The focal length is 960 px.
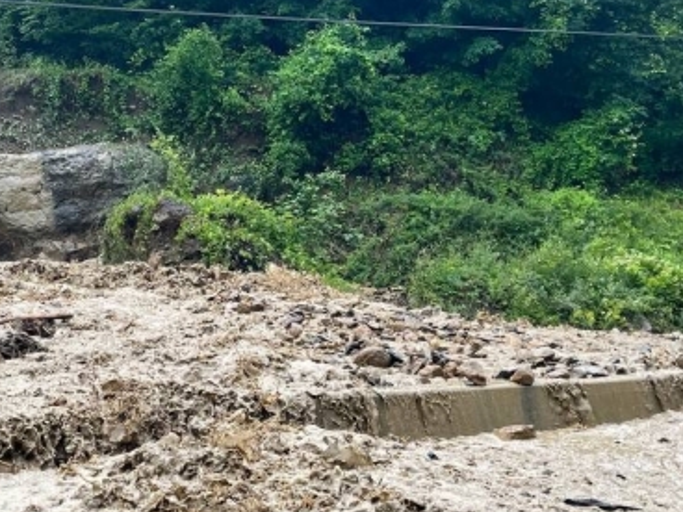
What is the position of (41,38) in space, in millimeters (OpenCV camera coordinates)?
(-6148, -4480, 19056)

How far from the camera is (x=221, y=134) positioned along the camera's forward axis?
17.9m

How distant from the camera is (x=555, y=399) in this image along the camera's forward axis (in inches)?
290

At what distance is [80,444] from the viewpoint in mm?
5556

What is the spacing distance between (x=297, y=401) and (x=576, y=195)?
11.0 metres

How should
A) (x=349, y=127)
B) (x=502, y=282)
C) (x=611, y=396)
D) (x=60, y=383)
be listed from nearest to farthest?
(x=60, y=383) < (x=611, y=396) < (x=502, y=282) < (x=349, y=127)

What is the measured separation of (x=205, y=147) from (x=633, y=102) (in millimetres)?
7942

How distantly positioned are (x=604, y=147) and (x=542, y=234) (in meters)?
3.67

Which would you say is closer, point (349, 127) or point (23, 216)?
point (23, 216)

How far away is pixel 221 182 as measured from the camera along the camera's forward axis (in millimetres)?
16929

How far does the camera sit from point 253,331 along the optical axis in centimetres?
848

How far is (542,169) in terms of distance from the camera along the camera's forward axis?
1791 cm

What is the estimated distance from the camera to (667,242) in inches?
593

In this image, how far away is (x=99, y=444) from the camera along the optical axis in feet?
18.3

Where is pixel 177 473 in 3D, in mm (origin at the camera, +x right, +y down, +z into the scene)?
(-866, 1140, 5007)

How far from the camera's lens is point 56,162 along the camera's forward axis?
15214mm

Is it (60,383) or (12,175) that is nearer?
(60,383)

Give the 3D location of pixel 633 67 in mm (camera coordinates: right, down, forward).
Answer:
(5365, -3527, 18719)

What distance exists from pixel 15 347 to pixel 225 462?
3168mm

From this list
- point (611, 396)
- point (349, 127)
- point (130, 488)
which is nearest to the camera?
point (130, 488)

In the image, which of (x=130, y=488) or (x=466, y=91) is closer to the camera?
(x=130, y=488)

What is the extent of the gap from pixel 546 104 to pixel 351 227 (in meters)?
5.88

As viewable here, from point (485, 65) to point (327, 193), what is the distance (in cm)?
498
